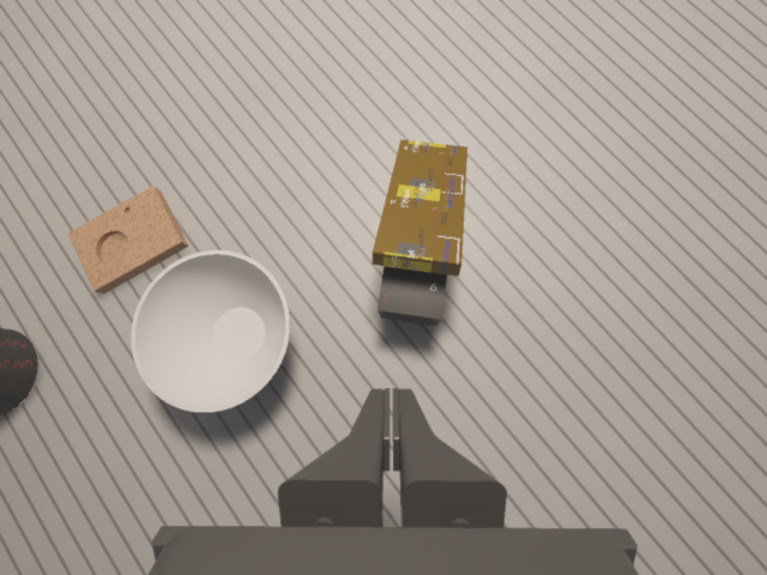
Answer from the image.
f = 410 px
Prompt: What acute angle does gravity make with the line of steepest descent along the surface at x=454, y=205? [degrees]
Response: 60 degrees

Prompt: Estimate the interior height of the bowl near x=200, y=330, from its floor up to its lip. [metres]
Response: 0.05 m

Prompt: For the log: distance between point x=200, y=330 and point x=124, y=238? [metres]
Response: 0.10 m

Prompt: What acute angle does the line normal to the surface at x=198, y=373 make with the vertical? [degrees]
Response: 53 degrees

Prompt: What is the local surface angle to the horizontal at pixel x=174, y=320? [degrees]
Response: 56 degrees

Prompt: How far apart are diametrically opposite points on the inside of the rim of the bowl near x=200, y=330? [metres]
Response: 0.10 m

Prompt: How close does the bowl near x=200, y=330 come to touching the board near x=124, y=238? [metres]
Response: 0.05 m

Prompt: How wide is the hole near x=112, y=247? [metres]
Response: 0.03 m

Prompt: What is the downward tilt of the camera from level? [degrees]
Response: 79 degrees

